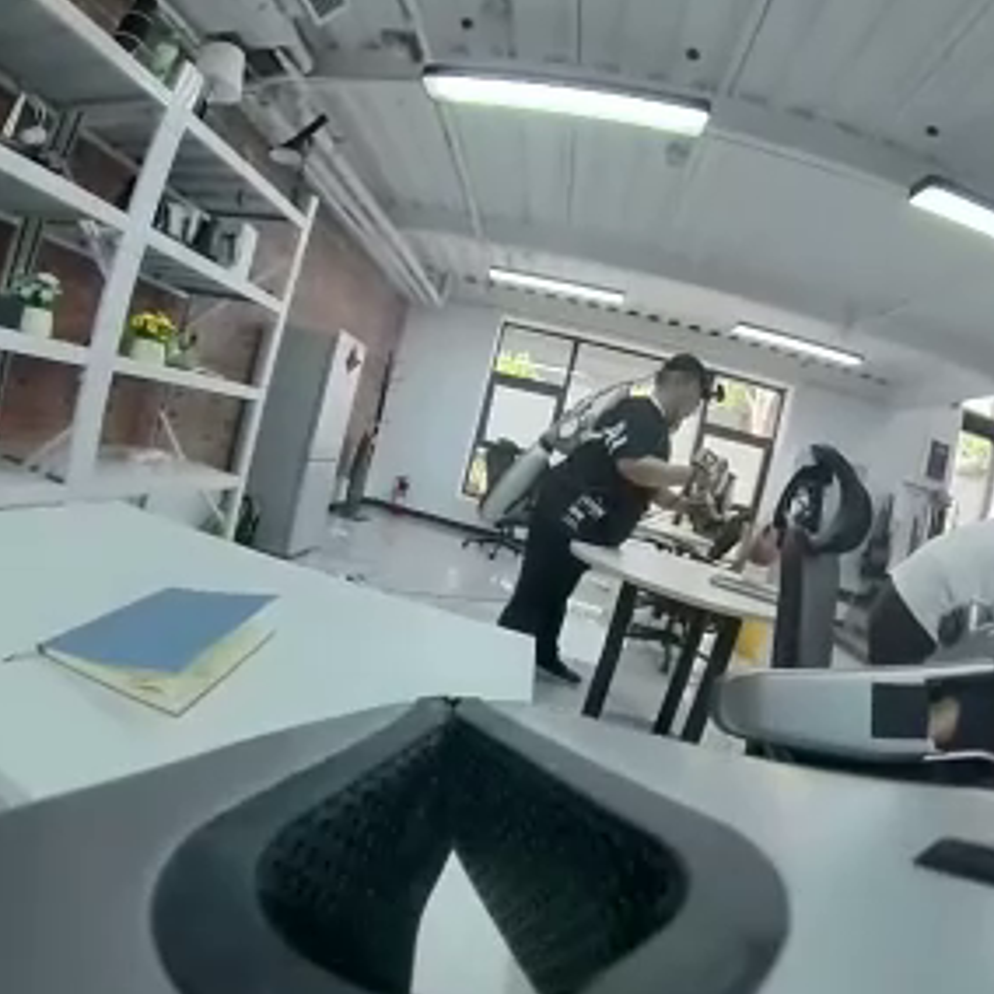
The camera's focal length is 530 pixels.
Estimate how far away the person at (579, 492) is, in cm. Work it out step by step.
Physical size ≈ 42.8 cm
Edges: (545, 472), (636, 525)
Size in the image = √((636 - 545)² + (525 - 472)²) = 105 px
Distance = focal length · physical size / size in the image = 530 · 42.8 / 105 = 216.0 cm
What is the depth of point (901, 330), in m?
3.46
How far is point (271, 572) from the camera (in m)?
0.79
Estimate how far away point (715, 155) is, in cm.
252.6
